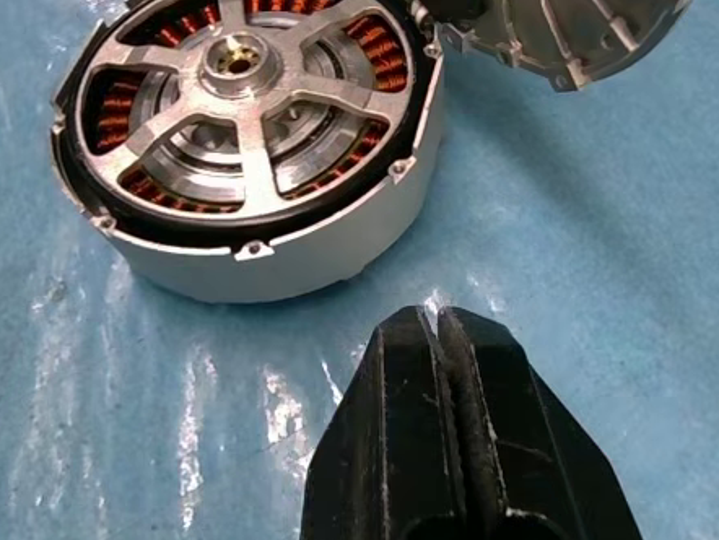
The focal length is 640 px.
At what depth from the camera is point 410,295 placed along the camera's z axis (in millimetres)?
156

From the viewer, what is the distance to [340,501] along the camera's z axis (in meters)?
0.06

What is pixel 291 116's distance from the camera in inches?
5.76

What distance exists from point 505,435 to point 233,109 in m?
0.10

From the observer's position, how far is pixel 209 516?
0.14 m

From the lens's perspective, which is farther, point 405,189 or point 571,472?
point 405,189

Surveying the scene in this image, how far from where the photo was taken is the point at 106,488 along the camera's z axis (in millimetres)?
143

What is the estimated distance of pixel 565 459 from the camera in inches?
2.56

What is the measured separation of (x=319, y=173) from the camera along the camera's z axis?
0.453 ft

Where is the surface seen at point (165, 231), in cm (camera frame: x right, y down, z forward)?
(-4.1, -0.8, 13.6)

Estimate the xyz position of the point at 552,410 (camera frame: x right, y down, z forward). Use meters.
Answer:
(0.021, 0.016, 0.071)

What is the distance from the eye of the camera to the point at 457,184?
16.9cm

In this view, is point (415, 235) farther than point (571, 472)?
Yes

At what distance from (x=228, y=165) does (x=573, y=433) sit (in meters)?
0.10

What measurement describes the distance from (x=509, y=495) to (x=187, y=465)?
101 mm

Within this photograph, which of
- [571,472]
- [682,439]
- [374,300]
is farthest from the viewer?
[374,300]

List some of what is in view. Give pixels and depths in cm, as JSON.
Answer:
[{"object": "spoked rotor", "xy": [241, 100], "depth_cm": 14.3}]

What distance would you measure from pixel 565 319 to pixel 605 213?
0.03 meters
